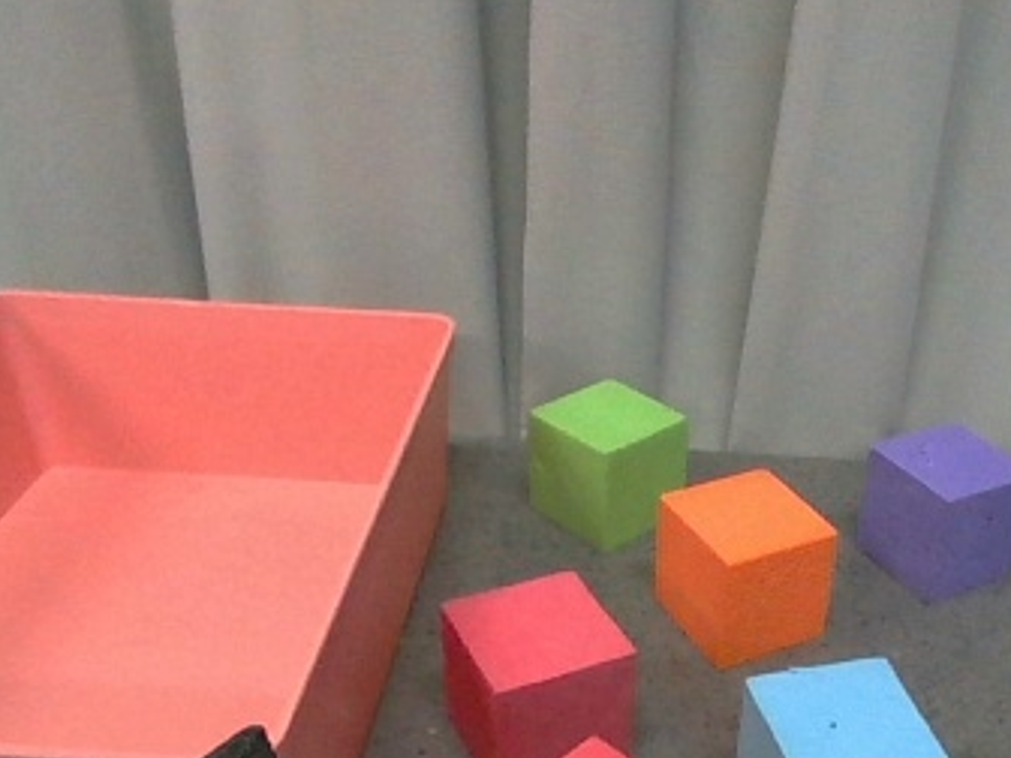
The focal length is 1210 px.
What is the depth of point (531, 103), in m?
0.607
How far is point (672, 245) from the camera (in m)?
0.673
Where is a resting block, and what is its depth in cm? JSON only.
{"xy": [540, 666], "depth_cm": 45.6}
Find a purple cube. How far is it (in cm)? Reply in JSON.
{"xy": [943, 515], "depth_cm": 57.9}
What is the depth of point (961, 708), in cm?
54.2
